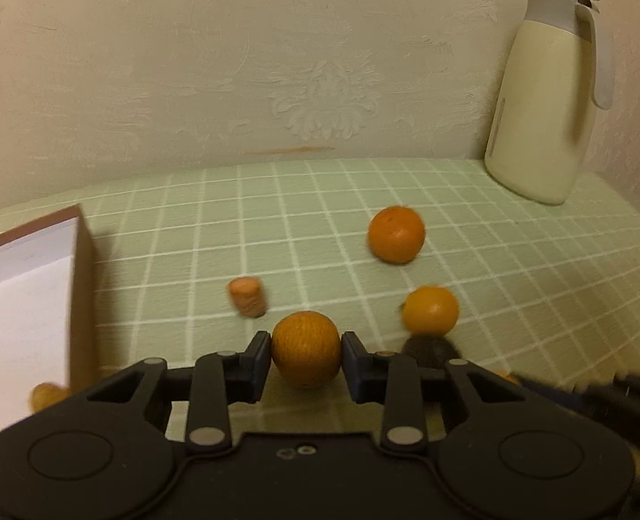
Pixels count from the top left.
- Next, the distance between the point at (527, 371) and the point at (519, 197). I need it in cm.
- 25.5 cm.
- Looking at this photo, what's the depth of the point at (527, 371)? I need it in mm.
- 177 mm.
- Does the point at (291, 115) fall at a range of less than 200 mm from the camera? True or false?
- False.
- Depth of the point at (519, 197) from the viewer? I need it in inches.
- 13.9 in.
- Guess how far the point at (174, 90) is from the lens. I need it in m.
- 0.309 m.
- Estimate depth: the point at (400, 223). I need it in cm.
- 23.1 cm.
